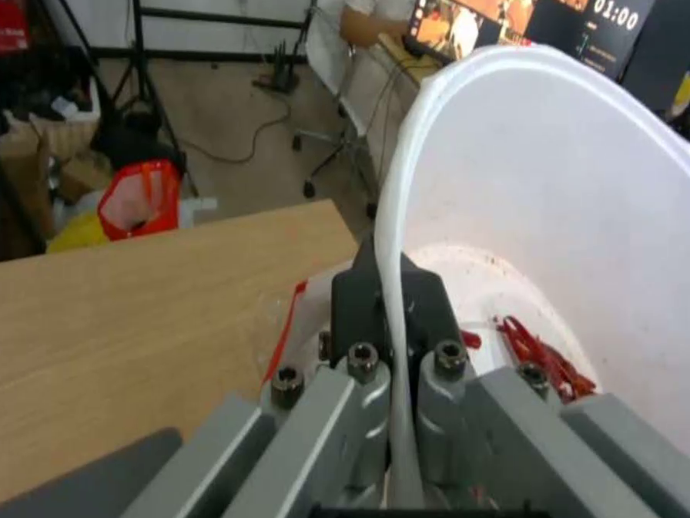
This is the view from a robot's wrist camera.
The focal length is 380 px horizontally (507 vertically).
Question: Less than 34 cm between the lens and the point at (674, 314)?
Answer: Yes

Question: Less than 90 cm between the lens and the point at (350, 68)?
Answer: No

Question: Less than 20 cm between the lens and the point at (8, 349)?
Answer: No

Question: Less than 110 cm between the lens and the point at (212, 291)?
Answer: Yes

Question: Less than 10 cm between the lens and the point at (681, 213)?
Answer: No

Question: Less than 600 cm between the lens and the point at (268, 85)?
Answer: Yes

